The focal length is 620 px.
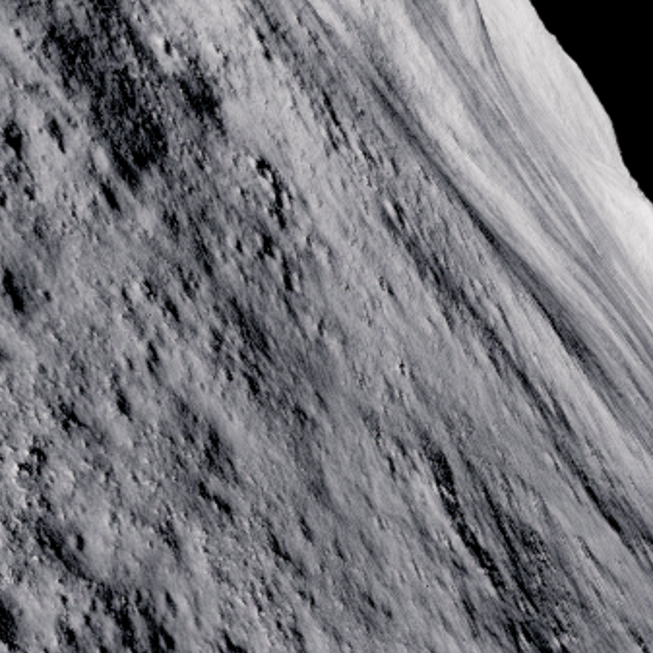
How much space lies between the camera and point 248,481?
1124 centimetres

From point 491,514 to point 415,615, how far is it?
683 centimetres

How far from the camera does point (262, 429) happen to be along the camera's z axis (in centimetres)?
1266

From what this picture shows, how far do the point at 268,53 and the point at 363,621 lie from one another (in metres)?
25.5

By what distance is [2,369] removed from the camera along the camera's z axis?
8.99m

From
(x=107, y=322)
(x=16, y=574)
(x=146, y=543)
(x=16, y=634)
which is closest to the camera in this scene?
(x=16, y=634)

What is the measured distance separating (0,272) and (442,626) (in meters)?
10.8

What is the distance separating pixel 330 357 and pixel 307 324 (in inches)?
42.8

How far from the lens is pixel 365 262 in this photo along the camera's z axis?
2330 cm

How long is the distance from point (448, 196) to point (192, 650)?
39.2 meters

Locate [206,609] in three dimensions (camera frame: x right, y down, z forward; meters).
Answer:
(-1.76, 4.18, 8.66)

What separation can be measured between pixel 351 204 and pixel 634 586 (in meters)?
19.5

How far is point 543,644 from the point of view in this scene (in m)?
15.1

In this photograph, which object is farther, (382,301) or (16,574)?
(382,301)

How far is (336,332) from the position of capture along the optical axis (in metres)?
18.0

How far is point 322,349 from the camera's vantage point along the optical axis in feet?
55.0

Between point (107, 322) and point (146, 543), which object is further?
point (107, 322)

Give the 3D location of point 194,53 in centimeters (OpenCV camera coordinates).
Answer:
(-434, -889, 2259)

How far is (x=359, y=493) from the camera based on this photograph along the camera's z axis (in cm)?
1378

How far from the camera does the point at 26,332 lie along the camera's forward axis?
9.76 metres

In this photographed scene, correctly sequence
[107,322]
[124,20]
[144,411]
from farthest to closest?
[124,20]
[107,322]
[144,411]

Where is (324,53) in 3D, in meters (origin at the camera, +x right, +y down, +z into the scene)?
(0.00, -15.27, 38.47)

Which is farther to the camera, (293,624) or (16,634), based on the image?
(293,624)
